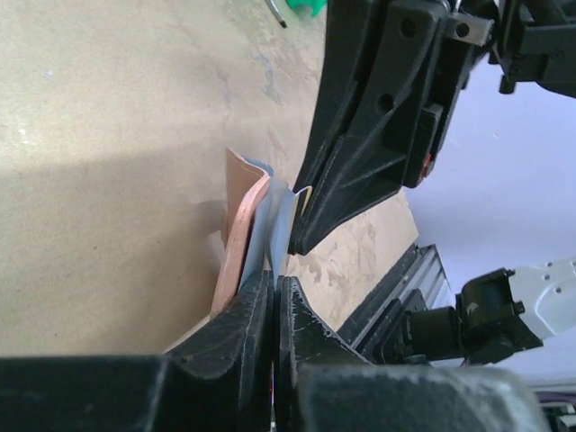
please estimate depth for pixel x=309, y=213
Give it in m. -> 0.187 m.
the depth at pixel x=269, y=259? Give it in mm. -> 153 mm.
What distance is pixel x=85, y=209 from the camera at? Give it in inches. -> 8.0 in.
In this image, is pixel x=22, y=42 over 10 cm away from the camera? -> Yes.
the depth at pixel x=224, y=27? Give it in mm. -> 368 mm.
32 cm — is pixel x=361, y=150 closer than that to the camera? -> Yes.
